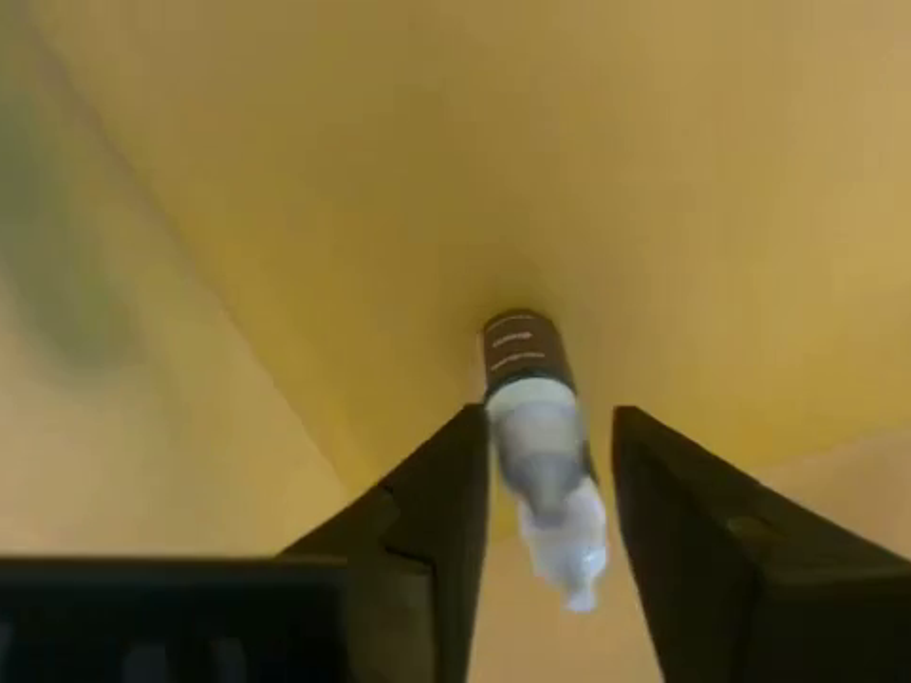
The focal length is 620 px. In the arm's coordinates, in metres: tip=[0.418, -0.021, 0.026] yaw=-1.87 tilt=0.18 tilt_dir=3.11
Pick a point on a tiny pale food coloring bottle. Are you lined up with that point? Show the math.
Tiny pale food coloring bottle: at (547, 482)
Spot straight below the gripper: (556, 446)
Error right in the picture ≈ -0.003 m
Error up in the picture ≈ 0.004 m
Picture right, in the arm's axes = (cos(yaw), sin(yaw)) = (cos(-1.87), sin(-1.87)) = (-0.295, -0.956)
Picture up, in the arm's axes = (-sin(yaw), cos(yaw)) = (0.956, -0.295)
Move = error right × picture right + error up × picture up = -0.003 × (-0.295, -0.956) + 0.004 × (0.956, -0.295) = (0.005, 0.002) m
Target = tip + move = (0.418, -0.021) + (0.005, 0.002) = (0.423, -0.019) m
Length of the move = √(0.005² + 0.002²) = 0.005 m
Lined up (within 0.02 m)? 0.005 < 0.02, so yes
